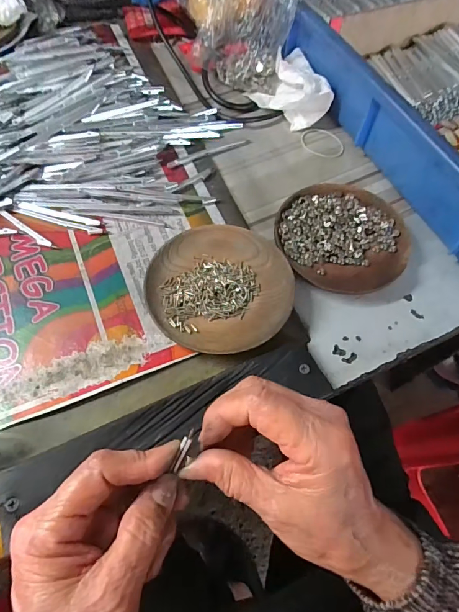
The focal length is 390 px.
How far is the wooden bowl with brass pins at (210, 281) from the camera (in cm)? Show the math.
Edge pixels: (143, 289), (294, 289)
Physical span ≈ 12.3 cm
Span in pixels = 294 − 143 = 151 px
Distance from the camera = focal length × physical span ÷ span in pixels = 390 × 12.3 ÷ 151 = 31.8 cm
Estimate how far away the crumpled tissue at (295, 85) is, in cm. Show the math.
Edge pixels: (277, 57), (333, 100)
Physical span ≈ 7.7 cm
Span in pixels = √((333 − 277)² + (100 − 57)²) = 71 px
Distance from the camera = focal length × physical span ÷ span in pixels = 390 × 7.7 ÷ 71 = 42.3 cm
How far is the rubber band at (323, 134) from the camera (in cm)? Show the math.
Edge pixels: (300, 139), (344, 148)
Physical span ≈ 4.8 cm
Span in pixels = √((344 − 300)² + (148 − 139)²) = 45 px
Distance from the camera = focal length × physical span ÷ span in pixels = 390 × 4.8 ÷ 45 = 41.6 cm
